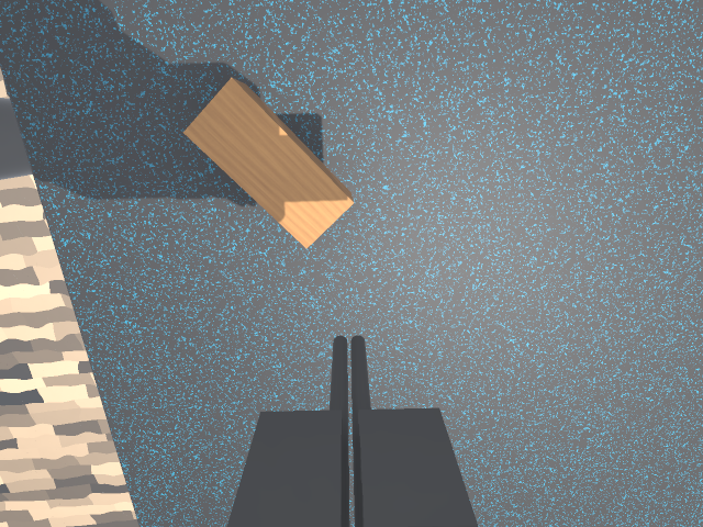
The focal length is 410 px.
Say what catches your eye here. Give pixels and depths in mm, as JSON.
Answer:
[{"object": "block", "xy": [269, 161], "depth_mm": 171}]

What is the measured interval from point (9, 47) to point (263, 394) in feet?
0.678

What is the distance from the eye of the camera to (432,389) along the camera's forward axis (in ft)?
0.806

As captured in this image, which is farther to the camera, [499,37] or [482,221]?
[482,221]

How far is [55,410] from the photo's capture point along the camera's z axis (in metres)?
0.991

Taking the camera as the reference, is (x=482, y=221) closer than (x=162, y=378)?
Yes

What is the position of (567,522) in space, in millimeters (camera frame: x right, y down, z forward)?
(150, 180, 286)

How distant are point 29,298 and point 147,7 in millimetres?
968

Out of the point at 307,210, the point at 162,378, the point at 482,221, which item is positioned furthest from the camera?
the point at 162,378

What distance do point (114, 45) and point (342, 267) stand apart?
0.474 ft

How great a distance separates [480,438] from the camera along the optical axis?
25.9cm

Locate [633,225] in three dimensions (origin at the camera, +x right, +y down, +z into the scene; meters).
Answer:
(0.150, -0.020, 0.218)

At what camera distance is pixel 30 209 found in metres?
0.837

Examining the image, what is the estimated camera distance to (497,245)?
0.716ft

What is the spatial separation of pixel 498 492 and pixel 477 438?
4.9 centimetres

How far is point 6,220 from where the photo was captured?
842 mm

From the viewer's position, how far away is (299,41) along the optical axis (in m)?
0.183

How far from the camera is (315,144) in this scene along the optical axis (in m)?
0.198
